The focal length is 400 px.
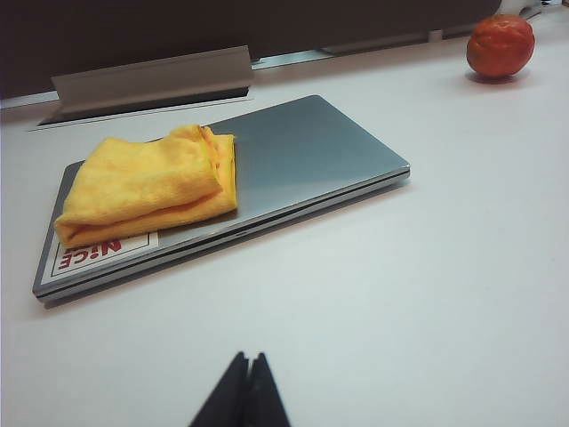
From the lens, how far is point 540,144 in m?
0.390

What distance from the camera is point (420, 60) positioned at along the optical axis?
2.121 feet

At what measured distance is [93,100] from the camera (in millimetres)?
756

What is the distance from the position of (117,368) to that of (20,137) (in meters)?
0.566

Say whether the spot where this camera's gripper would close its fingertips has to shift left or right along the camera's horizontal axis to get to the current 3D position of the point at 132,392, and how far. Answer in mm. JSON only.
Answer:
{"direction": "left", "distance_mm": 84}

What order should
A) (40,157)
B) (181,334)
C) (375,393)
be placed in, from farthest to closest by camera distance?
(40,157) → (181,334) → (375,393)

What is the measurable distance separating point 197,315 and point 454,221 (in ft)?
0.683

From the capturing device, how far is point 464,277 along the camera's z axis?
27.2cm

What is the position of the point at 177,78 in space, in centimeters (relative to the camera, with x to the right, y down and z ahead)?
(-20.0, -23.8, 72.5)

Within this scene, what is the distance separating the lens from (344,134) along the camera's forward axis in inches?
16.84

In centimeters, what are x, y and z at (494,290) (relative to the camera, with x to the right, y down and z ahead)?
(13.1, 5.0, 25.9)

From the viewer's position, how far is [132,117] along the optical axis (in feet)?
2.128

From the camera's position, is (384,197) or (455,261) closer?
(455,261)

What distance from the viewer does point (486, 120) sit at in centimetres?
44.6

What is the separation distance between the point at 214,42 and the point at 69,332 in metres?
0.569

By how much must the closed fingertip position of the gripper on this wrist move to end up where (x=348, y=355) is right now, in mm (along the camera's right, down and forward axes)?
(44, 47, 142)

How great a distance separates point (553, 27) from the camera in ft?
2.220

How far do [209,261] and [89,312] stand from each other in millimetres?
94

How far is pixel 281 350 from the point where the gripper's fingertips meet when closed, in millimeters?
160

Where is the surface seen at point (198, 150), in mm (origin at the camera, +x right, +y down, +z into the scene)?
(-87, -59, 389)

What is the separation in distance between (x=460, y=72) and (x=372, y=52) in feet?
0.646

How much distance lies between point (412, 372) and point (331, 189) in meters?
0.169

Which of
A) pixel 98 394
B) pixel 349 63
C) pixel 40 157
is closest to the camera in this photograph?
pixel 98 394

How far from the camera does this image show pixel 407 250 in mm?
301

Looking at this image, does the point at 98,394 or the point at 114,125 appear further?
the point at 114,125

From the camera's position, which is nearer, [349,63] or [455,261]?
[455,261]

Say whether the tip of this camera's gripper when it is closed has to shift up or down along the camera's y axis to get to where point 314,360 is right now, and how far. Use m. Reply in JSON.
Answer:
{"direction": "down", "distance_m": 0.050}
